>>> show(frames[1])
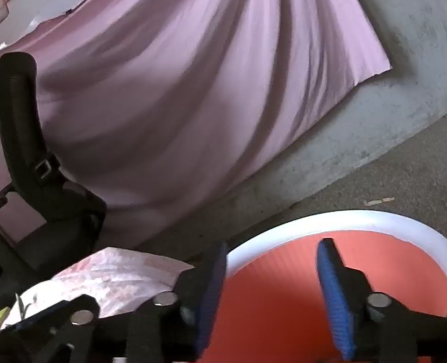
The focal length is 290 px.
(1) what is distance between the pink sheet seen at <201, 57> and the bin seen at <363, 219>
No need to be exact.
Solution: Just about 85 cm.
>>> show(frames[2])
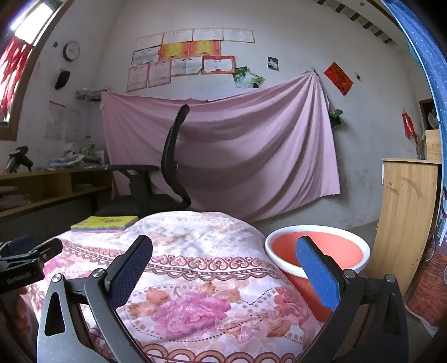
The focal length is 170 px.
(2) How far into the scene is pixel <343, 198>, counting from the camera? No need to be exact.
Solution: Maybe 134 cm.
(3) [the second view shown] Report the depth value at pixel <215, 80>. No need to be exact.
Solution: Estimated at 119 cm.
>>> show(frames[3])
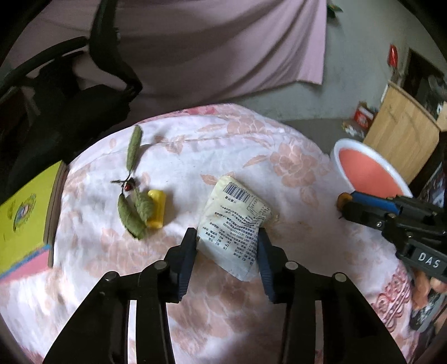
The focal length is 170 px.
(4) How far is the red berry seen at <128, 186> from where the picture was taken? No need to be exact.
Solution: It's roughly 13 cm from the lens.
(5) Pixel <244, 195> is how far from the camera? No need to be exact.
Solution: The depth is 13 cm.
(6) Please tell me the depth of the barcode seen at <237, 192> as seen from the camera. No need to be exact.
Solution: The camera is 13 cm from the barcode seen at <237, 192>.
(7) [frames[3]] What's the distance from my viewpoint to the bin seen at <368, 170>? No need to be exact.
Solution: Close to 33 cm.
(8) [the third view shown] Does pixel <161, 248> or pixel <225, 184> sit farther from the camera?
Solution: pixel <225, 184>
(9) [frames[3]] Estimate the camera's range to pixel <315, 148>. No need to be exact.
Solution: I'd estimate 20 cm.
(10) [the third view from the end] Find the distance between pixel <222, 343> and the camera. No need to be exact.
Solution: Estimated at 26 cm.
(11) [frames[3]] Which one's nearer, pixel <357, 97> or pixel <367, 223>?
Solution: Pixel <367, 223> is closer.
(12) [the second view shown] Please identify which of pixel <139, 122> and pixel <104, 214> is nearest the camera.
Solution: Pixel <104, 214> is in front.
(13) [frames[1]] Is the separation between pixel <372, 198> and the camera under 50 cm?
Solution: No
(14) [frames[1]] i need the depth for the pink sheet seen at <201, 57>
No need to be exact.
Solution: Estimated at 94 cm.
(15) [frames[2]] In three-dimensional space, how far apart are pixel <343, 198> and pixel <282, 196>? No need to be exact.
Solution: About 71 cm apart.
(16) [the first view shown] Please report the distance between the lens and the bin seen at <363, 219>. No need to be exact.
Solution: 28 cm from the camera.
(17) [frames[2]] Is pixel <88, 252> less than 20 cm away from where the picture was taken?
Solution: No
